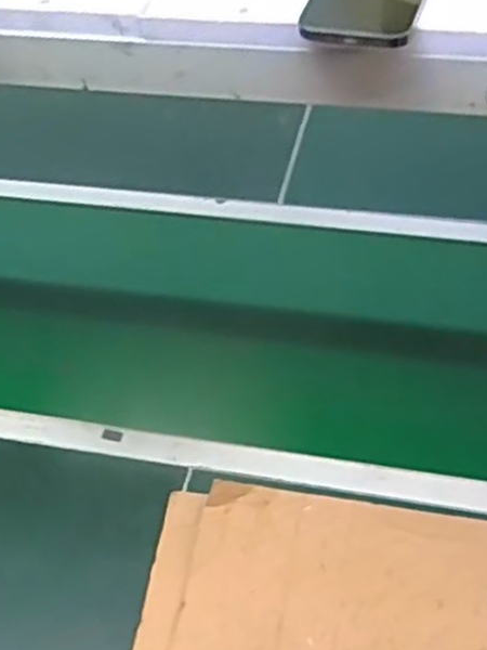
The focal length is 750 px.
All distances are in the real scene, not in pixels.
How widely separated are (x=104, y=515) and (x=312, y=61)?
52.8cm

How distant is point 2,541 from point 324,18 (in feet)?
2.034

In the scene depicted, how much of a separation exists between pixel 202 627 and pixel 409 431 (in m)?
0.519

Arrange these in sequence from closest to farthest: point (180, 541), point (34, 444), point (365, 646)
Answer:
point (365, 646)
point (180, 541)
point (34, 444)

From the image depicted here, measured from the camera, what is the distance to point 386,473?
33.56 inches

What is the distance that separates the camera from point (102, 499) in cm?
83.7

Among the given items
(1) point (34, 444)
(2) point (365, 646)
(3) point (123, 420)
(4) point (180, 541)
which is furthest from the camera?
(3) point (123, 420)

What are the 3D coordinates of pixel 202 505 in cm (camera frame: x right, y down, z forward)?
(-4.5, 20.2, 80.3)

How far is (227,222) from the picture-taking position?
1.177m

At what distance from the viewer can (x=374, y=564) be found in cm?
75.1

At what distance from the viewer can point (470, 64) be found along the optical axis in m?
0.498

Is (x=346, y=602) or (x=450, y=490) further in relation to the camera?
(x=450, y=490)

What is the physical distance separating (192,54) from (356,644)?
53.9 centimetres

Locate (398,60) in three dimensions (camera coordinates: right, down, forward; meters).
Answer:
(0.101, -0.166, 0.518)

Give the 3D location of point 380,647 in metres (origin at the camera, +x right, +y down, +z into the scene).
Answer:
(0.135, 0.318, 0.693)

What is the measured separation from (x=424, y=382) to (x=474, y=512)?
1.121 ft

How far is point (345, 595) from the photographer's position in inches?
28.83

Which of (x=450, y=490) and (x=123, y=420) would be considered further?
(x=123, y=420)

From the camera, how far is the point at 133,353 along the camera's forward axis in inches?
47.26

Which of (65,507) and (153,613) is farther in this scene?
(65,507)

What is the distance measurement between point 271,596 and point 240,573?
41 mm

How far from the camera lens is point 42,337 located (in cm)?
116.8

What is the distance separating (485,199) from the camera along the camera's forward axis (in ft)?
3.928
